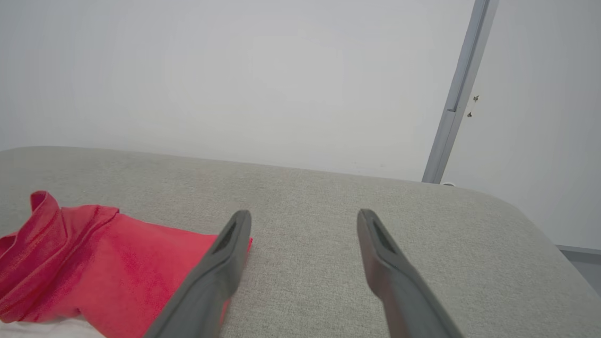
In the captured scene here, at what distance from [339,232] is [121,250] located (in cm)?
22.7

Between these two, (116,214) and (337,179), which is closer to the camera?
(116,214)

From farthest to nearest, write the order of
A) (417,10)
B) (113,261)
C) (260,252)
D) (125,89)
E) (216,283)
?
1. (125,89)
2. (417,10)
3. (260,252)
4. (113,261)
5. (216,283)

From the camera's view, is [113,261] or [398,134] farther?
[398,134]

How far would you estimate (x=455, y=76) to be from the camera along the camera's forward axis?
557mm

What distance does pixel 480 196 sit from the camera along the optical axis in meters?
0.463

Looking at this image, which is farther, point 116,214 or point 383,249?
point 116,214

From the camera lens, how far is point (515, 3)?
0.502m

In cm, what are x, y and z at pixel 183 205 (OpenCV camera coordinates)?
(-15.8, 5.0, 35.1)

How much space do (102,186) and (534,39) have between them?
85.1cm

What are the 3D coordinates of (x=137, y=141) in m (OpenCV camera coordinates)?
(-0.450, -0.075, 0.713)

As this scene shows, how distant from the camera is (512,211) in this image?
1.403 ft

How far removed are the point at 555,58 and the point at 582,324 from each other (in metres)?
0.565

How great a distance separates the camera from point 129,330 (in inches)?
6.76

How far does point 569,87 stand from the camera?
0.567m

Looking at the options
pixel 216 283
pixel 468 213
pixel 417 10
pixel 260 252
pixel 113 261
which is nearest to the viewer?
pixel 216 283

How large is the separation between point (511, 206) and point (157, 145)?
81.1 centimetres

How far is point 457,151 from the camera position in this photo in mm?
664

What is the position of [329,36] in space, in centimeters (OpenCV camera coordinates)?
(6.0, -27.3, 54.4)

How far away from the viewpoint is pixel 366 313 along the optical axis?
233 millimetres

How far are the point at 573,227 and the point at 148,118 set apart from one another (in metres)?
1.209

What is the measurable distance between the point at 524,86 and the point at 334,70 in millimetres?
425

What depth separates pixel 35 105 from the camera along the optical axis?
0.706 meters
